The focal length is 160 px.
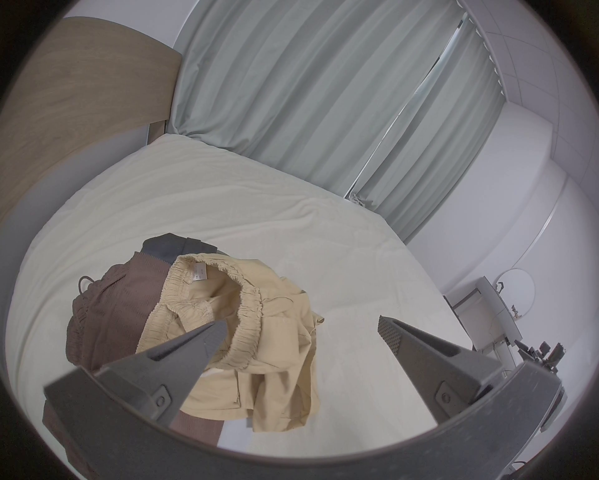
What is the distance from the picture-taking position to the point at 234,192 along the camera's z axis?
1.868 feet

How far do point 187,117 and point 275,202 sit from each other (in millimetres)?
788

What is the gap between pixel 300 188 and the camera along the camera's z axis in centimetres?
98.4

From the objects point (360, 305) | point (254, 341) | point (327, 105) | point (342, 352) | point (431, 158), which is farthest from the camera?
point (431, 158)

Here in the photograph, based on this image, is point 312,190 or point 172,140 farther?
point 312,190

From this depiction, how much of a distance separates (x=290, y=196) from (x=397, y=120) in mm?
1081

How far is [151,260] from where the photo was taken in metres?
0.194

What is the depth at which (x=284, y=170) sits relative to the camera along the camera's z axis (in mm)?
1120

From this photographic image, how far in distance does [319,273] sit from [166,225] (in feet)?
1.395

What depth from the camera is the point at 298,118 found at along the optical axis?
0.879 metres

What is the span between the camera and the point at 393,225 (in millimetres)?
1745

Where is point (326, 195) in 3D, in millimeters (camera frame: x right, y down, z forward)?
(201, -325, 1151)

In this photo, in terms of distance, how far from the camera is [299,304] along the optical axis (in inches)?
11.49

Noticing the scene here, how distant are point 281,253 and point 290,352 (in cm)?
31.4

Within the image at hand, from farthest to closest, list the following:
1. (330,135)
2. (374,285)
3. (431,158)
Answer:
(431,158), (330,135), (374,285)

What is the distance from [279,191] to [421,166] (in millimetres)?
1474

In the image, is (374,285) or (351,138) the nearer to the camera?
(374,285)

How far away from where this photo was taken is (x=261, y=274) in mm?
238

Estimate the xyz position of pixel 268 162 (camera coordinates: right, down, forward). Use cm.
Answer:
(-21.4, -53.8, 103.9)

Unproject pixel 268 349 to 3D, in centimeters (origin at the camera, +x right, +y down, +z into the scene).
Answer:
(-3.1, 11.1, 14.4)

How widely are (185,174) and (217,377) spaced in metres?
0.625

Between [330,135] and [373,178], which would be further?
[373,178]

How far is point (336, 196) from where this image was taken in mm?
1272
